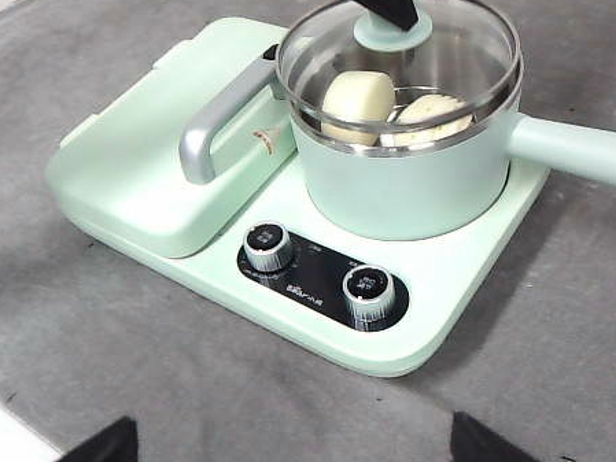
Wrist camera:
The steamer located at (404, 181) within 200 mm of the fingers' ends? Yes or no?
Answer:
No
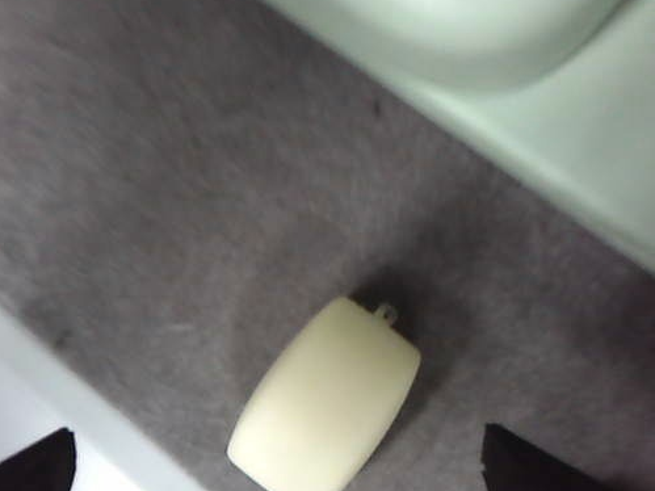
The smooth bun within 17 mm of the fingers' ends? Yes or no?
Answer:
No
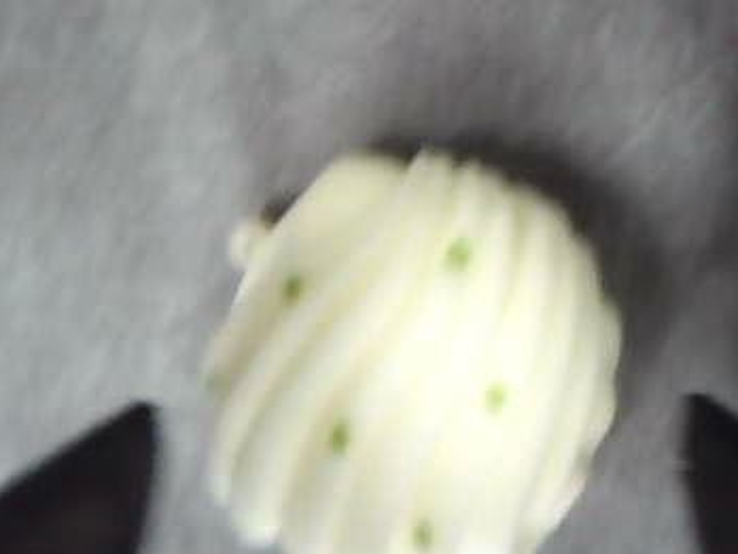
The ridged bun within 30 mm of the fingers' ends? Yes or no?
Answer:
Yes
